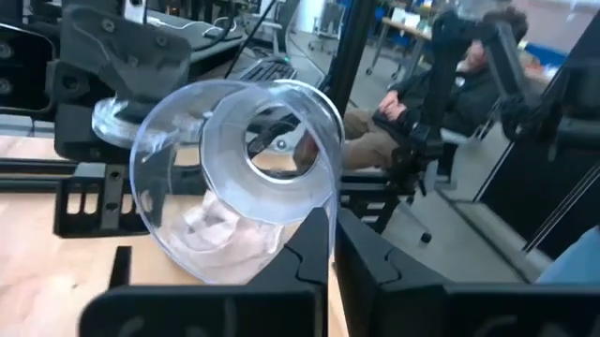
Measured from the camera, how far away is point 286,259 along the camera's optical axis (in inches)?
2.68

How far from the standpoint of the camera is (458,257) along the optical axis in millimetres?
1868

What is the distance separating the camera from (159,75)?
0.528 ft

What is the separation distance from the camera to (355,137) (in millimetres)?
1727

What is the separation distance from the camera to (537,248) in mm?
2044

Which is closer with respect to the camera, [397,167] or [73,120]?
[73,120]

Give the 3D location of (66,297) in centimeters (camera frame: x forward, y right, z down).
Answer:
(37.3, -29.4, 15.7)

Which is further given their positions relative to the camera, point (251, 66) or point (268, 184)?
point (251, 66)

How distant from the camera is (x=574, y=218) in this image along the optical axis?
6.071 ft

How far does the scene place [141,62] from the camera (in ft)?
0.518

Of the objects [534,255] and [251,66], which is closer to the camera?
[251,66]

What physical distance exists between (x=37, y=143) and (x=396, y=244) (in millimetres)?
1744

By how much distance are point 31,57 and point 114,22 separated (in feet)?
0.179

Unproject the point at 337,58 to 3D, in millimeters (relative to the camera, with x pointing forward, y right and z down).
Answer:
(529, 62, -197)

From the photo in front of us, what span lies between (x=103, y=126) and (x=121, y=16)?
63 mm

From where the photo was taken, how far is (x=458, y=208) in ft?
7.769

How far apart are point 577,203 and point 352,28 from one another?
2131 mm
